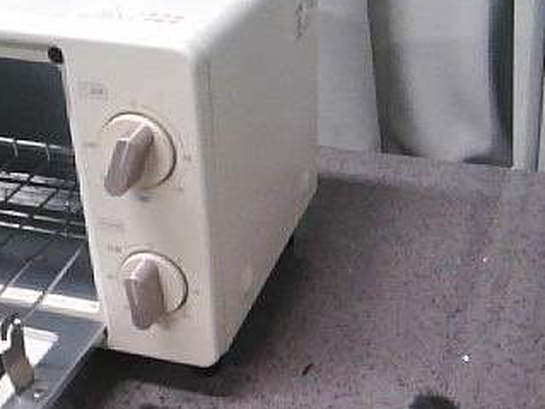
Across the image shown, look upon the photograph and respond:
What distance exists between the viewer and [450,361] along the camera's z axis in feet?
1.58

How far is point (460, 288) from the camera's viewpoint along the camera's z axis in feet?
1.79

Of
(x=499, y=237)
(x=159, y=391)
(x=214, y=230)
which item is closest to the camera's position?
(x=214, y=230)

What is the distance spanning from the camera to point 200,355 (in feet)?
1.43

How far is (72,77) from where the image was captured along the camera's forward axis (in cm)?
37.6

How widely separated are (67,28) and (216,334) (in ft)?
0.54

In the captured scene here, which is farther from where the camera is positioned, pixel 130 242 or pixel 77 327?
pixel 77 327

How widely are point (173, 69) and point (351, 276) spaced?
0.25 meters

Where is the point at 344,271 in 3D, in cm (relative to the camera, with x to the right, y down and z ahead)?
(4.9, 4.5, 56.6)

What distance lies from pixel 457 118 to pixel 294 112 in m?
0.27

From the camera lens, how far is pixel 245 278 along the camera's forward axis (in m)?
0.46

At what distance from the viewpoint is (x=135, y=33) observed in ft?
1.19

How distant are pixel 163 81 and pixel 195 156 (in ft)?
0.12

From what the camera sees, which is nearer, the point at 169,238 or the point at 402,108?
the point at 169,238

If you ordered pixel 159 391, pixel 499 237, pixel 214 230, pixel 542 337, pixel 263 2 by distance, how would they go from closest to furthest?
pixel 214 230
pixel 263 2
pixel 159 391
pixel 542 337
pixel 499 237

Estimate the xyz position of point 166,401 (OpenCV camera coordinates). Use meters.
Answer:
(-0.058, 0.108, 0.457)

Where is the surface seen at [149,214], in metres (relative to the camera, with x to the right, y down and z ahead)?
(-0.058, 0.005, 0.399)

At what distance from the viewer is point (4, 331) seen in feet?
1.37

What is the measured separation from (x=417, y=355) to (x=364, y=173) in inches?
9.16

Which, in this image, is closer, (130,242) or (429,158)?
(130,242)

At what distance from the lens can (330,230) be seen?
61.3cm

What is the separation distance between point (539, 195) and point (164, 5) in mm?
369

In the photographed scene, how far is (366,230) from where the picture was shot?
0.61 metres
